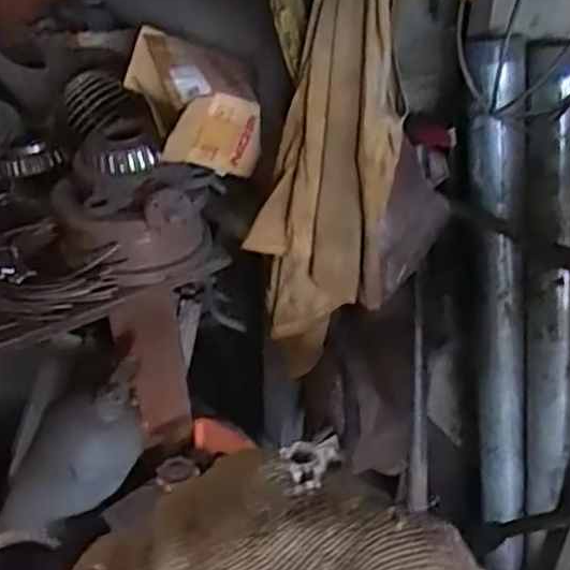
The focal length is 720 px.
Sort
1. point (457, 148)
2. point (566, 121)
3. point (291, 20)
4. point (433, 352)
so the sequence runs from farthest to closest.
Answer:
point (433, 352) → point (457, 148) → point (566, 121) → point (291, 20)

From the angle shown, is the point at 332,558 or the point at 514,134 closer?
the point at 332,558

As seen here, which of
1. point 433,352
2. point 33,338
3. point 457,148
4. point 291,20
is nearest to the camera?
point 291,20

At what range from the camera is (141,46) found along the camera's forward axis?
1.063 metres

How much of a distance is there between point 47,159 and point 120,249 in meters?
0.297

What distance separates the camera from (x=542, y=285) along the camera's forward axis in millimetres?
1093

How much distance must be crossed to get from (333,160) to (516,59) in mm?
380

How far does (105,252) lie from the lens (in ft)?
3.269

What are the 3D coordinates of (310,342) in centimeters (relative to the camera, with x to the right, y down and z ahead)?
(3.4, 7.7, 95.5)

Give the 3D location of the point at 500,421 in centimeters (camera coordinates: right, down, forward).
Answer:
(36.2, 22.9, 120.8)

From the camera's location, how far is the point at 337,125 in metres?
0.795

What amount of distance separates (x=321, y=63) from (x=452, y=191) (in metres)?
0.461

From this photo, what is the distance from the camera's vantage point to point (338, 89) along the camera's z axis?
78.5cm

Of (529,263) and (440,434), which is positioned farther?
(440,434)

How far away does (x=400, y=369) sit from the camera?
1104mm

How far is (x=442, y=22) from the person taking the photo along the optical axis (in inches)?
46.49

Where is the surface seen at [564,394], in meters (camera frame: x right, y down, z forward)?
(0.434, 0.171, 1.123)

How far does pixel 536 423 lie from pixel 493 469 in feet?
0.423

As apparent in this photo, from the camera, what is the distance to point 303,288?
903 mm

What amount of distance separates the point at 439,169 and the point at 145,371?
1.883 ft

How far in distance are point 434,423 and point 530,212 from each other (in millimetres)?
586

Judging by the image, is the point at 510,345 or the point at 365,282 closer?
the point at 365,282

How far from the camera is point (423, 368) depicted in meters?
1.324
